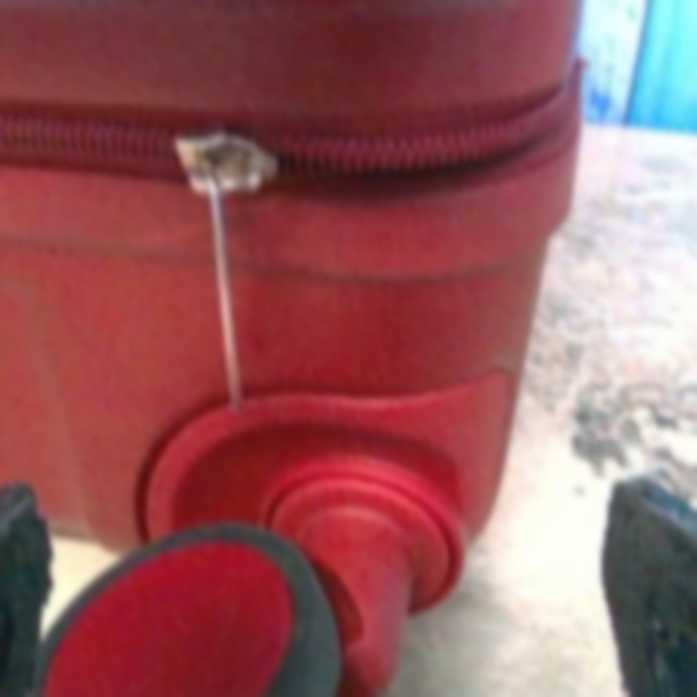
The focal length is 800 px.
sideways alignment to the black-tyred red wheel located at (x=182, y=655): 0.019 metres left.
